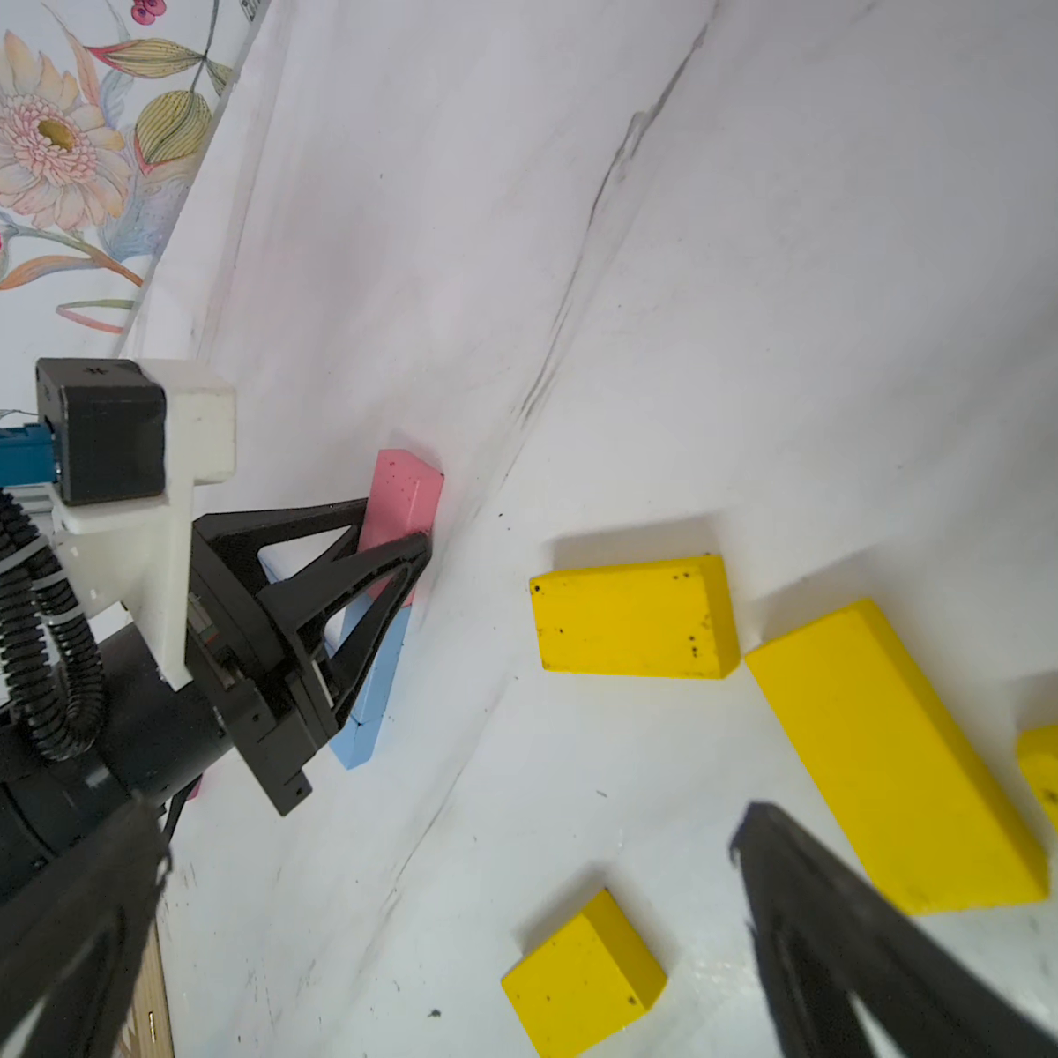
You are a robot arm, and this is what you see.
1. The small yellow block at (642,619): how wide?
(A) 8 millimeters
(B) 16 millimeters
(C) 31 millimeters
(C) 31 millimeters
2. Looking at this photo, is the small yellow block at (642,619) or the pink block at (406,482) farther from where the picture was taken?
(A) the small yellow block
(B) the pink block
(B) the pink block
3. How long is the small yellow block at (642,619), measured along its longest visible side?
(A) 61 millimeters
(B) 94 millimeters
(A) 61 millimeters
